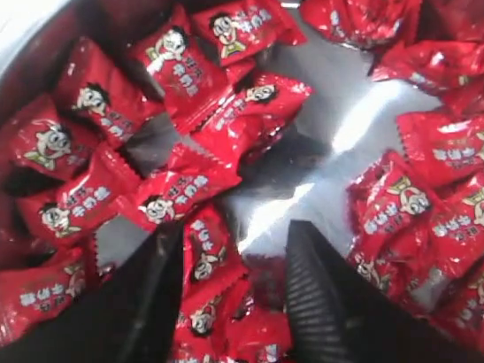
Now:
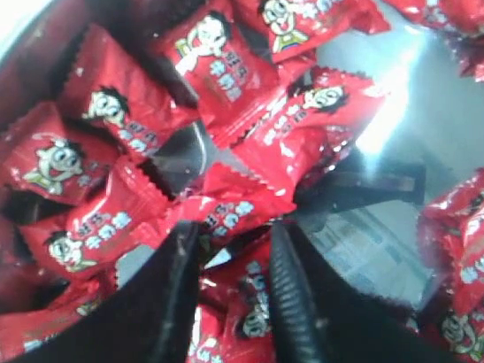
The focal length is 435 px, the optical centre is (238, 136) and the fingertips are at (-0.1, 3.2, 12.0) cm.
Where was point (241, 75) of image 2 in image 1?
[197, 75]
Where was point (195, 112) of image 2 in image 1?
[162, 105]
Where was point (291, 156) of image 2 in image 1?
[236, 137]
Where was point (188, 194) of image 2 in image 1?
[156, 173]
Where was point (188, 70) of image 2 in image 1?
[156, 71]
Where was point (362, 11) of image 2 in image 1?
[286, 28]
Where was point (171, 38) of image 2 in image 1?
[142, 46]
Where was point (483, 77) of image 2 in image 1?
[377, 78]
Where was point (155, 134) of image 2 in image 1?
[130, 121]
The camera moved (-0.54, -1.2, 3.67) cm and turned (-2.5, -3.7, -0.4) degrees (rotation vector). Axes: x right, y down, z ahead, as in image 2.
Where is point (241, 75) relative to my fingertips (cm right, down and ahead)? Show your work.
Match in image 1: (197, 75)
Lens distortion: small
Corrected for the turn = (197, 75) rotated by (2.5, 3.7, 0.4) degrees = (226, 56)
Shift in y = 56 - 75 = -19 px
Pixels from centre = 56 - 136 = -80 px
Depth = (focal length * move down - pixels from centre * move ahead) / shift = (435 * (-1.2) - (-80) * 3.67) / (-19) = (-522 - (-293.6)) / (-19) = -228.4 / (-19) = 12.0 cm
Right of the camera = (x - centre x) * depth / focal length = (241 - 238) * 12.0 / 435 = 0.1 cm
Down from the camera = (y - centre y) * depth / focal length = (75 - 136) * 12.0 / 435 = -1.7 cm
From the fingertips = (right, down, depth) - fingertips = (0.1, -1.7, 12.0) - (-0.1, 3.2, 12.0) = (0.2, -4.9, 0.0) cm
Between the fingers? no
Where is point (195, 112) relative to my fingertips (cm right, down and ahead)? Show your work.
Match in image 1: (162, 105)
Lens distortion: small
Corrected for the turn = (162, 105) rotated by (2.5, 3.7, 0.4) degrees = (191, 86)
Shift in y = 86 - 112 = -26 px
Pixels from centre = 86 - 136 = -50 px
Depth = (focal length * move down - pixels from centre * move ahead) / shift = (435 * (-1.2) - (-50) * 3.67) / (-26) = (-522 - (-183.5)) / (-26) = -338.5 / (-26) = 13.0 cm
Right of the camera = (x - centre x) * depth / focal length = (195 - 238) * 13.0 / 435 = -1.3 cm
Down from the camera = (y - centre y) * depth / focal length = (112 - 136) * 13.0 / 435 = -0.7 cm
From the fingertips = (right, down, depth) - fingertips = (-1.3, -0.7, 13.0) - (-0.1, 3.2, 12.0) = (-1.2, -3.9, 1.0) cm
Between the fingers? no
